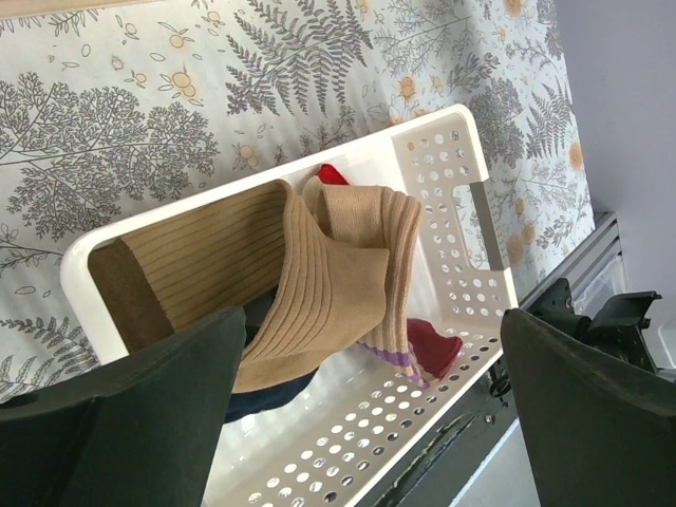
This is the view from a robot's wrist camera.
(1) Someone meant to say 'the right one' of the brown sock located at (245, 245) and the red sock located at (435, 349), as the camera sees them, but said 'the left one' by mistake. Which did they intend, the brown sock located at (245, 245) or the red sock located at (435, 349)?
Solution: The red sock
(2) If the red sock located at (435, 349) and the brown sock located at (245, 245) swapped places, which way would the red sock located at (435, 349) have to move across the image, left or right?
Solution: Left
